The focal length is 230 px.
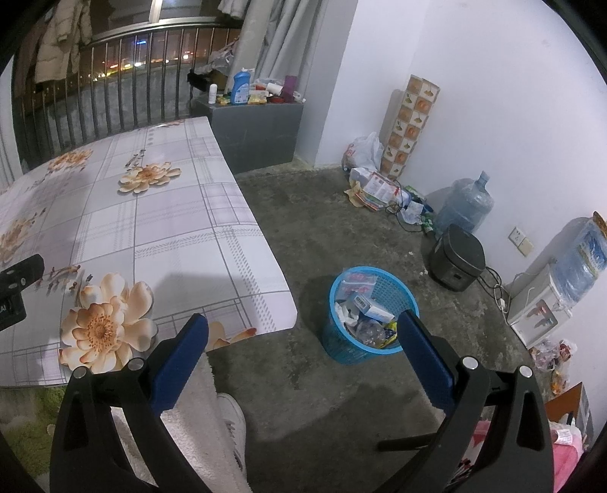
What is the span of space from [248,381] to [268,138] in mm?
1162

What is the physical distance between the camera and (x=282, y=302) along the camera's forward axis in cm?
22.6

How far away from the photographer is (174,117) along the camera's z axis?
1830 millimetres

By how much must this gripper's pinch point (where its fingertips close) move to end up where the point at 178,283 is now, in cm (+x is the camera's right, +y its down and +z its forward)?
(-11.6, -0.6, 6.9)

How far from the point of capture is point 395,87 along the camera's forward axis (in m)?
1.213

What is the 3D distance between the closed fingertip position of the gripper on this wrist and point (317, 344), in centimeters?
60.7

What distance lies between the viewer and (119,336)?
145 millimetres

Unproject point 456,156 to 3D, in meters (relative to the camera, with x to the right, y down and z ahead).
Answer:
(0.947, -0.574, 1.100)

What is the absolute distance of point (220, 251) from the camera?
0.780 ft

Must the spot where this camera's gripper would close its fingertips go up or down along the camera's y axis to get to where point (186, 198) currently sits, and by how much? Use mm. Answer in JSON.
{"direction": "up", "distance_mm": 108}

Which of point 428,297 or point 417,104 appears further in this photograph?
point 417,104

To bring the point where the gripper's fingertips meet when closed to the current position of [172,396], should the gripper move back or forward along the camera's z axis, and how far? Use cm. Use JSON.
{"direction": "back", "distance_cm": 6.8}

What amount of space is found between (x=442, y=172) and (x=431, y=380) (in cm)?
153.8

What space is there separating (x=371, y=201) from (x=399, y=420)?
1055 millimetres

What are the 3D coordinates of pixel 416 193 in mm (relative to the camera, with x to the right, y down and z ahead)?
(794, -394, 1429)

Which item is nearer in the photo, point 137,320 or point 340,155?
point 137,320

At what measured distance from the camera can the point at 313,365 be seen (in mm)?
631

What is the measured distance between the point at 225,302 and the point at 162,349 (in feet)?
0.413

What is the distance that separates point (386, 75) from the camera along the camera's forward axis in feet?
3.661

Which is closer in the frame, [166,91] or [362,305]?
[362,305]

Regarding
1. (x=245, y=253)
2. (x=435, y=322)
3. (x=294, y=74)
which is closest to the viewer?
(x=245, y=253)

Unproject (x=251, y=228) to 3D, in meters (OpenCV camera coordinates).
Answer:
(-0.060, -0.028, 0.283)

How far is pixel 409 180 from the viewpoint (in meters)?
1.456

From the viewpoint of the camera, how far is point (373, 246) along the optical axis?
102.5 centimetres

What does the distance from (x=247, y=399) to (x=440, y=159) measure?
157.0 centimetres

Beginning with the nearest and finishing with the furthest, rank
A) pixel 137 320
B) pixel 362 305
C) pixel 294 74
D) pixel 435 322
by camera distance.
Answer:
1. pixel 137 320
2. pixel 362 305
3. pixel 435 322
4. pixel 294 74

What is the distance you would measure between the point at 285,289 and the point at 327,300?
1.880 ft
